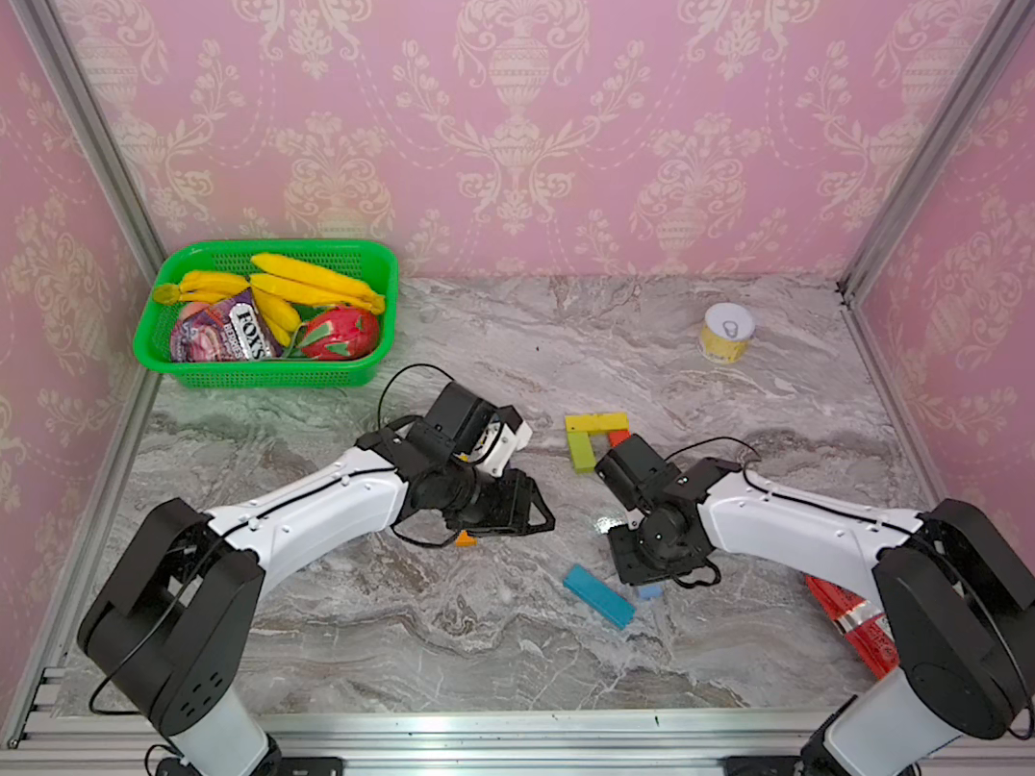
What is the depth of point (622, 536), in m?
0.830
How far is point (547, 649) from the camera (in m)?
0.854
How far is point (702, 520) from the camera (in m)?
0.642
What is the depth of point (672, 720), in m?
0.819
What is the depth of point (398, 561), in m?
0.925
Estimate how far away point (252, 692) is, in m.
0.823
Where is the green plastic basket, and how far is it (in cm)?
(155, 335), 107.2 cm
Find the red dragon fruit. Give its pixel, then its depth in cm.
(336, 333), 104.8 cm
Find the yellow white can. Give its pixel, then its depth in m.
(726, 326), 1.099 m
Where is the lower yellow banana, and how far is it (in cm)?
(281, 321), 111.3 cm
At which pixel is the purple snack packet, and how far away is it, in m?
(235, 331), 1.074 m
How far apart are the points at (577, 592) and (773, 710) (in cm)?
25.0
